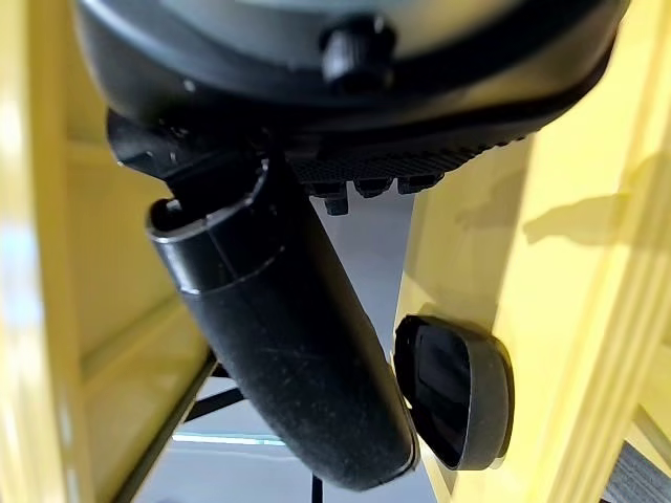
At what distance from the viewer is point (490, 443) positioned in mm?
304

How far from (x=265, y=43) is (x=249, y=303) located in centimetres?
4.4

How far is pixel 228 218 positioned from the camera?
5.7 centimetres

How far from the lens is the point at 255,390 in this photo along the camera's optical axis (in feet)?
0.240

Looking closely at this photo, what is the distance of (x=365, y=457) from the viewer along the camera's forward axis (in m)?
0.086

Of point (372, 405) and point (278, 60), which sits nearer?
point (278, 60)

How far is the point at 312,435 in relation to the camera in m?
0.081

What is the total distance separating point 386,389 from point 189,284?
57mm

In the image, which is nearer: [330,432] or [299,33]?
[299,33]

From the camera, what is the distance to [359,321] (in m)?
0.076

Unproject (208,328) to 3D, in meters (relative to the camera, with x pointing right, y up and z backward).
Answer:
(-0.027, -0.014, -0.067)

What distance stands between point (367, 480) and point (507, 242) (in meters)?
0.285

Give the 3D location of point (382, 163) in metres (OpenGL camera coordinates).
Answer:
(0.011, 0.023, -0.076)

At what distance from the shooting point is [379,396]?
83mm

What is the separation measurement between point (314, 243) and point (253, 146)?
22 millimetres

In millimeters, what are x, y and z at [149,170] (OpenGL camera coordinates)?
(-36, 17, -61)

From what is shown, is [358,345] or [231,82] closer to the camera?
[231,82]

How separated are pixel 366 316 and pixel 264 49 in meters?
0.060

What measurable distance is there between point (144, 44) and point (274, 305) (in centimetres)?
4.8

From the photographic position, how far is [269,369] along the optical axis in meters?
0.070

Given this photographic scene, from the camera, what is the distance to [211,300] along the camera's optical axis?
2.47 inches
